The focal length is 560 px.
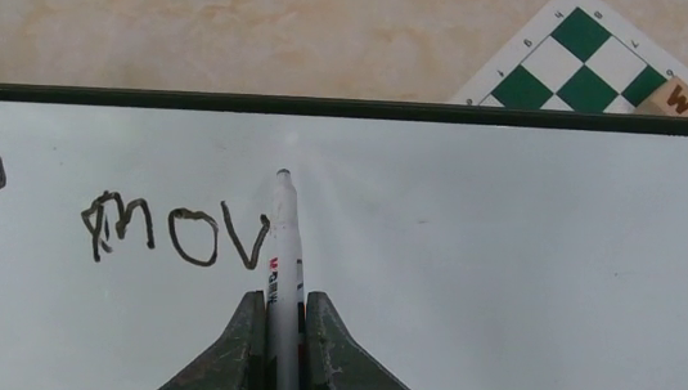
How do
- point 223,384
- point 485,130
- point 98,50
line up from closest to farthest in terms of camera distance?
point 223,384
point 485,130
point 98,50

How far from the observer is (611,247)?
22.5cm

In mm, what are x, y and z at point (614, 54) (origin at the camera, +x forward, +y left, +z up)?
(476, -220, 114)

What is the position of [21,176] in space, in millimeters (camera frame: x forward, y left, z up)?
(210, 127, 7)

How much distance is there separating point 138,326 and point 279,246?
5.06 inches

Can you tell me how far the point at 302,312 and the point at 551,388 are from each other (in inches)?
7.73

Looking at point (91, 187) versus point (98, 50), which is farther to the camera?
point (98, 50)

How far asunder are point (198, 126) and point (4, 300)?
0.13m

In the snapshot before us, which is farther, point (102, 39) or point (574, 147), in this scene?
point (102, 39)

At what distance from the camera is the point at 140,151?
0.20m

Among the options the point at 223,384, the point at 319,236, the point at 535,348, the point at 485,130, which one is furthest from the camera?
the point at 535,348

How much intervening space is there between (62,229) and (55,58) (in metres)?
0.29

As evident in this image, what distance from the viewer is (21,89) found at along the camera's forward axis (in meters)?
0.19

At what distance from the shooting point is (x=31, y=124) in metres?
0.20

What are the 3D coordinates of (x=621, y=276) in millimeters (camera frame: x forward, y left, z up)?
(232, -113, -33)

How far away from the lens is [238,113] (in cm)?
19.6

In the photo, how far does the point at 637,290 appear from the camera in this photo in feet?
0.77

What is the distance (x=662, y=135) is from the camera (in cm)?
20.0

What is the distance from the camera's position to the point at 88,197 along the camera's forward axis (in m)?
0.21

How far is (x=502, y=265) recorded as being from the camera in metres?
0.23

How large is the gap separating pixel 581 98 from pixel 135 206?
378 mm

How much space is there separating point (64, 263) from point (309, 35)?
30.2 cm

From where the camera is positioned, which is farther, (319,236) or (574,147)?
(319,236)
